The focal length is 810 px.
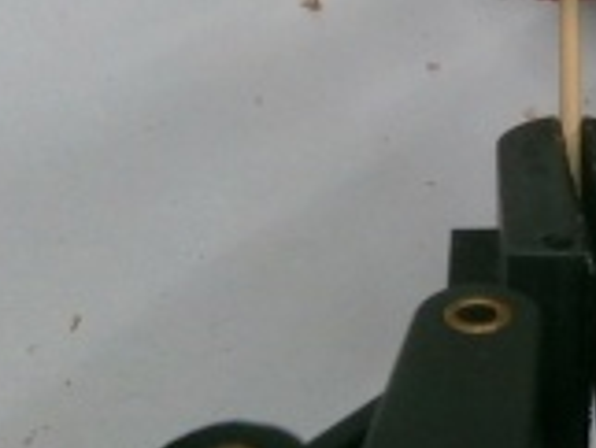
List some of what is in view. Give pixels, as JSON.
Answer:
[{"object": "thin wooden skewer", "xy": [568, 68]}]

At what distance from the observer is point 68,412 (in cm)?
14.1

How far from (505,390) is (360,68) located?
120mm

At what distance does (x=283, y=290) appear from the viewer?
148 millimetres

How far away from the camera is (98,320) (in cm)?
14.9

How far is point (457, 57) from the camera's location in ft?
0.564

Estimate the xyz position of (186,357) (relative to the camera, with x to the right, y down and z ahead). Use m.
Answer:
(-0.017, 0.022, 0.144)

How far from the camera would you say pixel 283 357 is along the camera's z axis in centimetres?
14.2

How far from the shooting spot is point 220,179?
16.1 cm

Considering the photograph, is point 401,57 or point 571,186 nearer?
point 571,186

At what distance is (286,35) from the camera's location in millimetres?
178

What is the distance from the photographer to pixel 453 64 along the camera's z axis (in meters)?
0.171

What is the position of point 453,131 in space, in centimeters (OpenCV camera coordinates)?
(3.2, -1.9, 16.2)

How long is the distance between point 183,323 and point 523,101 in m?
0.080

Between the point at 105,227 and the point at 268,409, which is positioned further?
the point at 105,227

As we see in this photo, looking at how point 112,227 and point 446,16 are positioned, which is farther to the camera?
point 446,16

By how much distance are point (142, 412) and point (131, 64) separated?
0.074 m
